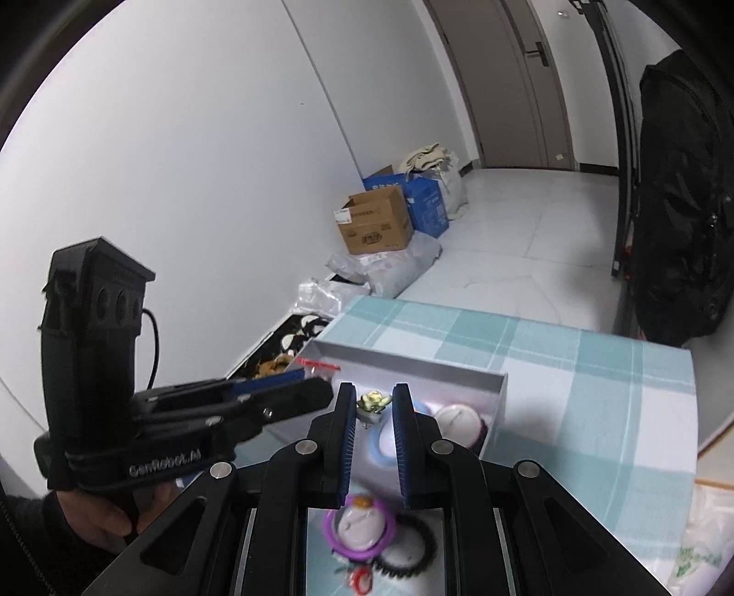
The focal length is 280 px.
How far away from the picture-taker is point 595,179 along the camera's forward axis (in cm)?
138.1

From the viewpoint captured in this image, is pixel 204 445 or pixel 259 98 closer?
pixel 204 445

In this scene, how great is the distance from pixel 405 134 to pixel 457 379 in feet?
5.539

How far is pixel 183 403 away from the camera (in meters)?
0.138

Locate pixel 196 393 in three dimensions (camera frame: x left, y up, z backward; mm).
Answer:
(111, -46, -146)

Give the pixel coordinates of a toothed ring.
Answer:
[413,555]

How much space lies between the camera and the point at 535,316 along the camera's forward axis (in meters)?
0.792

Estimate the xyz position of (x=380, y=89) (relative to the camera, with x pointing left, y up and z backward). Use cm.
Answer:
(-2.9, 127.0, -118.9)

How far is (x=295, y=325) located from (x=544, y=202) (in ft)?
4.911

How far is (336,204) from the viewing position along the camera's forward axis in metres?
1.184

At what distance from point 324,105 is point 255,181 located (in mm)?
504

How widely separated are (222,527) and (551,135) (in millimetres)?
2492

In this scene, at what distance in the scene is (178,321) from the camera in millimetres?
785

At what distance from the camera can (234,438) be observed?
0.096 m

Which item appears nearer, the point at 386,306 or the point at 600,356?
the point at 600,356

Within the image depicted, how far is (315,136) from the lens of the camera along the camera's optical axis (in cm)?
100.6

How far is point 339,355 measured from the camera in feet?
0.851

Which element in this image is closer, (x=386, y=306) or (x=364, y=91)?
(x=386, y=306)
